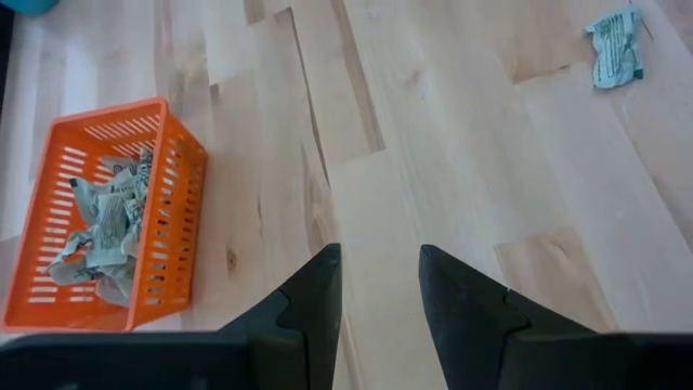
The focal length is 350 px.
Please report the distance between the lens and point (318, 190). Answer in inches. Roughly 9.5 inches from the viewpoint.
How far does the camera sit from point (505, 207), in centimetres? That's 20.1 centimetres.
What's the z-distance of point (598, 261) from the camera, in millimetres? Point (598, 261) sits about 180 millimetres away.
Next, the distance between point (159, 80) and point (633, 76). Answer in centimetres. The distance is about 36.1 centimetres.
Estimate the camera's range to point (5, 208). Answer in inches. Depth: 13.6 inches.
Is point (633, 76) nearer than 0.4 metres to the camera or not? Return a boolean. True
